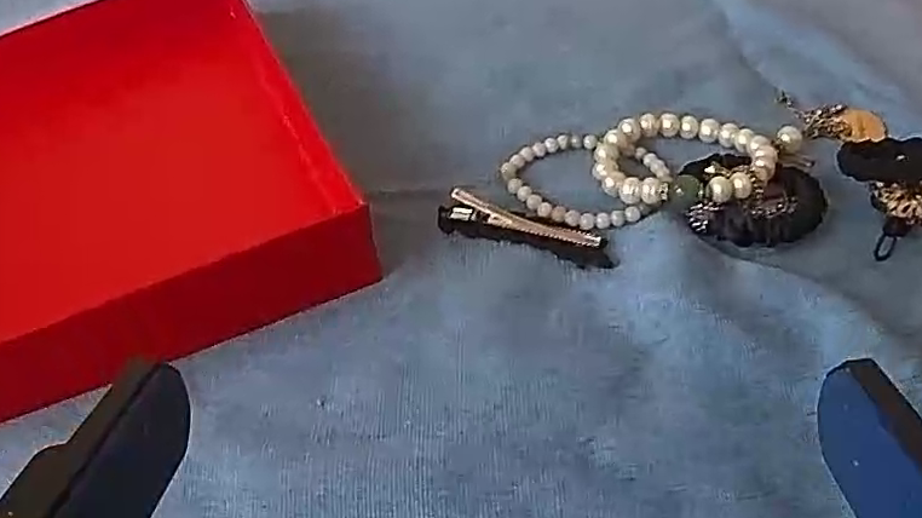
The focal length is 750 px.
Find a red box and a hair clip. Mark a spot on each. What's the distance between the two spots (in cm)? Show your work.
Red box: pixel (76, 213), depth: about 28.0 cm
Hair clip: pixel (525, 226), depth: about 26.4 cm
Gap in the image plane: about 19.1 cm
Depth gap = 28.0 - 26.4 = 1.6 cm
Straight-line distance = sqrt(gap in the image plane^2 + depth gap^2) = sqrt(19.1^2 + 1.6^2) = 19.2 cm
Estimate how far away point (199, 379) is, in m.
0.221
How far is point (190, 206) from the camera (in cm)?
28.4
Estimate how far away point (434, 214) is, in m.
0.280
